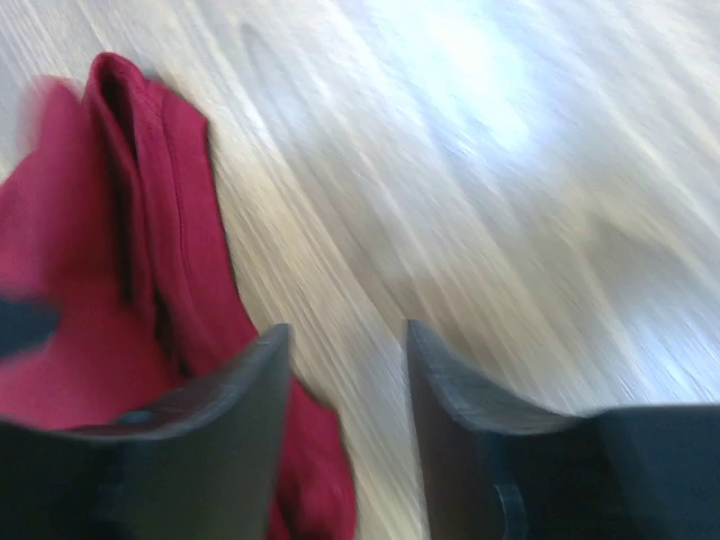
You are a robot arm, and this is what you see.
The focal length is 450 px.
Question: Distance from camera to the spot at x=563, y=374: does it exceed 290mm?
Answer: No.

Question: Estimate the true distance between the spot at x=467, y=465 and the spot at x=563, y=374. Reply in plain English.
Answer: Measured point to point, the spot at x=467, y=465 and the spot at x=563, y=374 are 106mm apart.

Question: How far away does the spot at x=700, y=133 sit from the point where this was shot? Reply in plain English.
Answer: The depth of the spot at x=700, y=133 is 127mm.

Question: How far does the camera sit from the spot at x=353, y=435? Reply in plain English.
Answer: The spot at x=353, y=435 lies at roughly 194mm from the camera.

